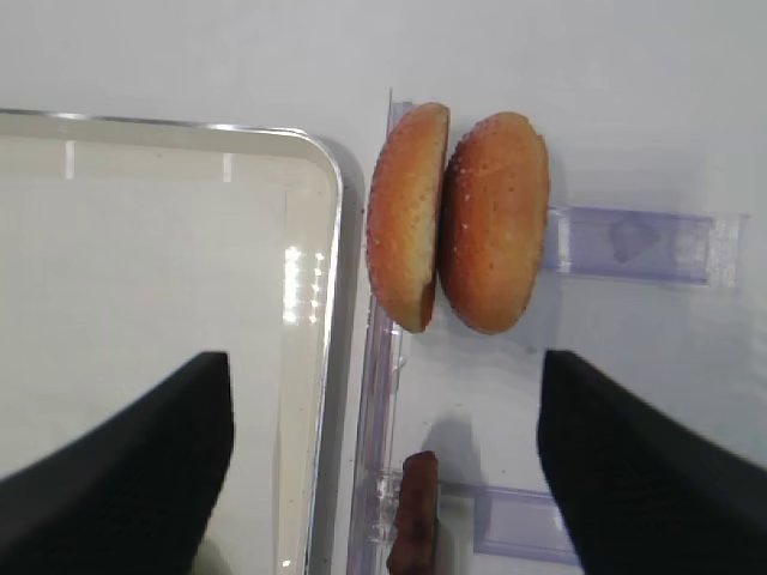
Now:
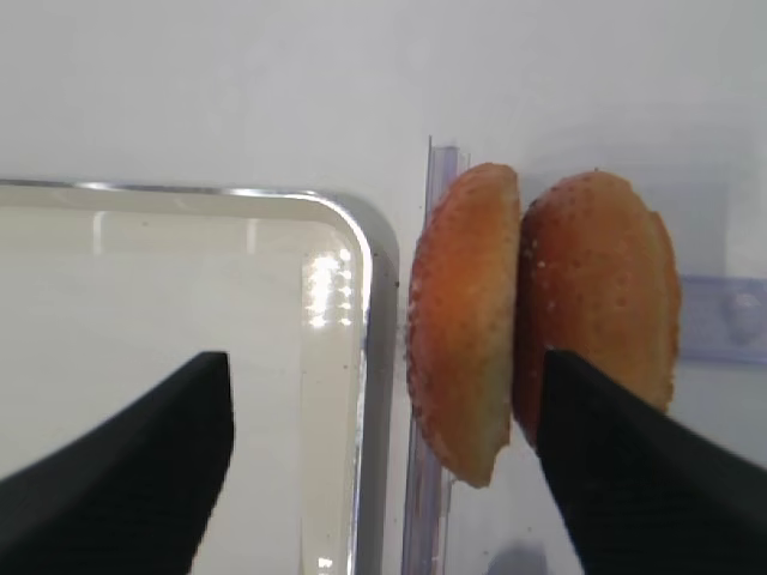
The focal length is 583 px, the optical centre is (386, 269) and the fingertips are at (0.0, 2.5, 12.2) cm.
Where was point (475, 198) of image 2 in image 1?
[417, 120]
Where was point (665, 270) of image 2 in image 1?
[542, 170]
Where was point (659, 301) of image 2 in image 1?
[538, 188]
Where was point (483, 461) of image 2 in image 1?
[415, 295]
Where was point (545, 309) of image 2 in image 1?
[463, 201]
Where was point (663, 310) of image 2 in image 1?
[540, 194]
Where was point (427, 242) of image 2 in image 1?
[382, 153]
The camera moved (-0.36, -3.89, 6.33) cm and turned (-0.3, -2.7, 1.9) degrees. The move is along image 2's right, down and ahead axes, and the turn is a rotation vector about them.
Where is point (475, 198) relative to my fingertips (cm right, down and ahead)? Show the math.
In image 1: (417, 120)
Lens distortion: small
Without the rotation = (417, 120) rotated by (0.3, 2.7, -1.9) degrees = (440, 115)
Shift in y = 115 − 198 = -83 px
Pixels from centre = 115 − 269 = -154 px
Depth = (focal length × move down − pixels from centre × move ahead) / shift = (583 × (-3.89) − (-154) × 6.33) / (-83) = (-2267.87 − (-974.82)) / (-83) = -1293.05 / (-83) = 15.6 cm
Right of the camera = (x − centre x) × depth / focal length = (475 − 386) × 15.6 / 583 = 2.4 cm
Down from the camera = (y − centre y) × depth / focal length = (198 − 269) × 15.6 / 583 = -1.9 cm
From the fingertips = (right, down, depth) − fingertips = (2.4, -1.9, 15.6) − (0.0, 2.5, 12.2) = (2.4, -4.4, 3.4) cm
Would closing now pinch that exact spot? no
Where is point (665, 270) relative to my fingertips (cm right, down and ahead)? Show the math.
In image 1: (542, 170)
Lens distortion: small
Without the rotation = (542, 170) rotated by (0.3, 2.7, -1.9) degrees = (569, 160)
Shift in y = 160 − 270 = -110 px
Pixels from centre = 160 − 269 = -109 px
Depth = (focal length × move down − pixels from centre × move ahead) / shift = (583 × (-3.89) − (-109) × 6.33) / (-110) = (-2267.87 − (-689.97)) / (-110) = -1577.9 / (-110) = 14.3 cm
Right of the camera = (x − centre x) × depth / focal length = (665 − 386) × 14.3 / 583 = 6.8 cm
Down from the camera = (y − centre y) × depth / focal length = (270 − 269) × 14.3 / 583 = 0.0 cm
From the fingertips = (right, down, depth) − fingertips = (6.8, 0.0, 14.3) − (0.0, 2.5, 12.2) = (6.8, -2.5, 2.1) cm
Would closing now pinch that exact spot? no
